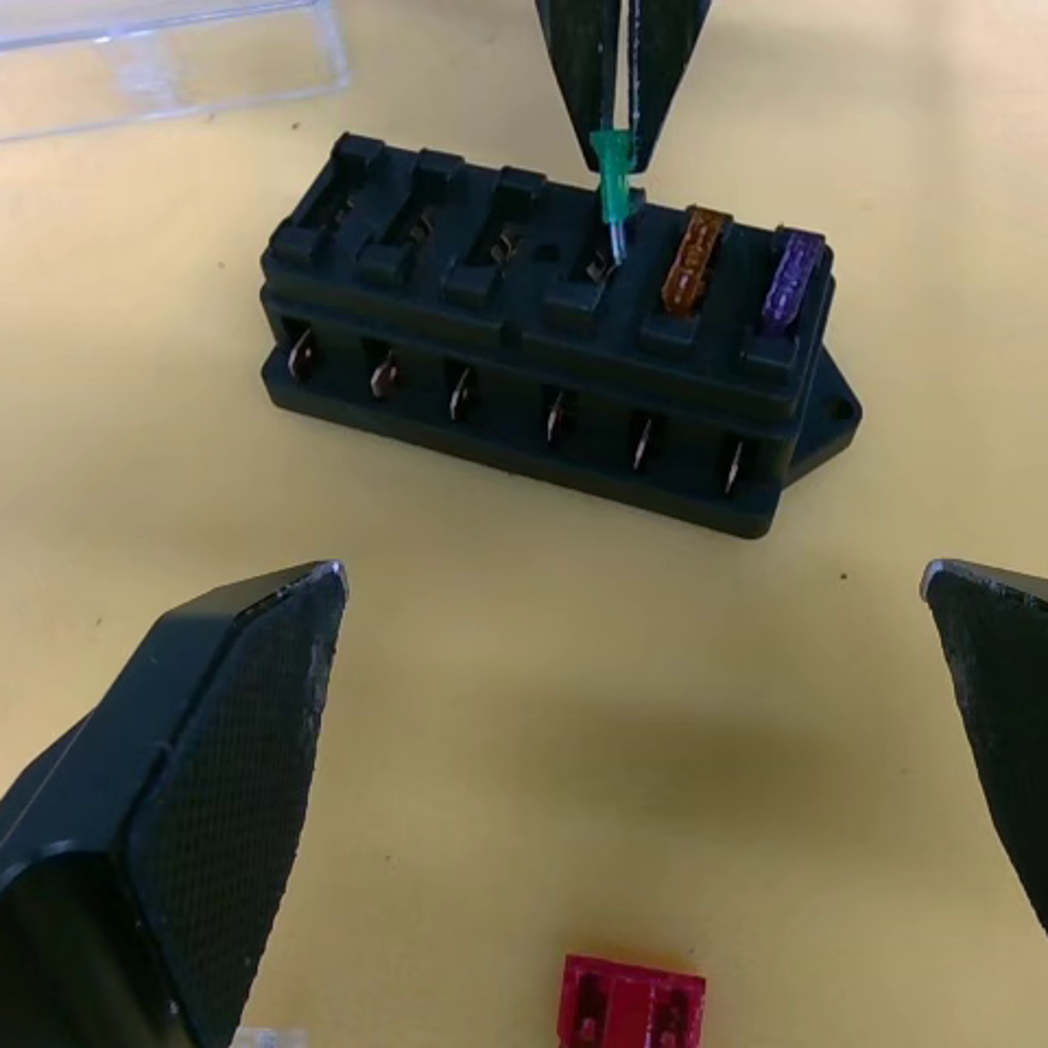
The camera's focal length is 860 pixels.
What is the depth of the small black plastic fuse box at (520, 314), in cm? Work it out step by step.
True size ~ 10.1 cm
Edges: (269, 244), (860, 410)
Size in pixels = sqrt((860 - 269)**2 + (410 - 244)**2) = 614 px
Depth = focal length * true size / size in pixels = 860 * 10.1 / 614 = 14.1 cm
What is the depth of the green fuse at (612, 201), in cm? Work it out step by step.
True size ~ 1.9 cm
Edges: (612, 129), (612, 258)
Size in pixels = 258 - 129 = 129 px
Depth = focal length * true size / size in pixels = 860 * 1.9 / 129 = 12.7 cm
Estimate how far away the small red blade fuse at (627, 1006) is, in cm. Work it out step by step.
True size ~ 1.8 cm
Edges: (562, 1000), (701, 1014)
Size in pixels = sqrt((701 - 562)**2 + (1014 - 1000)**2) = 140 px
Depth = focal length * true size / size in pixels = 860 * 1.8 / 140 = 11.1 cm
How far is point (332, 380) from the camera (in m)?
0.151
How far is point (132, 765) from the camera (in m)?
0.059
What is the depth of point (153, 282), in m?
0.176
